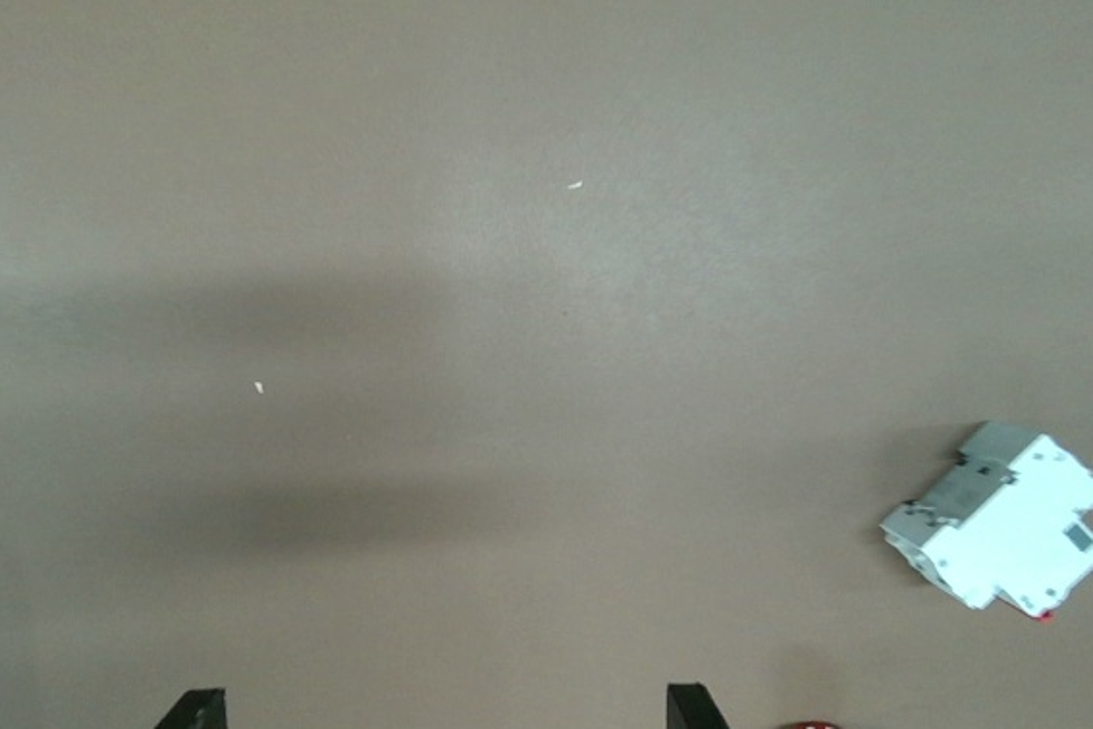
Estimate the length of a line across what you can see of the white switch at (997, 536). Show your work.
Actual size: about 7.9 cm
Opposite edges: (943, 589), (1076, 460)
Apparent size = sqrt((1076 - 943)^2 + (589 - 460)^2) = 185 px
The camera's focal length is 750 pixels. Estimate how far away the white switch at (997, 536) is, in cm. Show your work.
Depth = focal length * actual size / apparent size = 750 * 7.9 / 185 = 32.0 cm
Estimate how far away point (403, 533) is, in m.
0.355
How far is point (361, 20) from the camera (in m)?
0.309
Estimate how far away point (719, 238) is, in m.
0.333
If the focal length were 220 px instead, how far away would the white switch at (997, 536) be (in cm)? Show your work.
Depth = focal length * actual size / apparent size = 220 * 7.9 / 185 = 9.4 cm
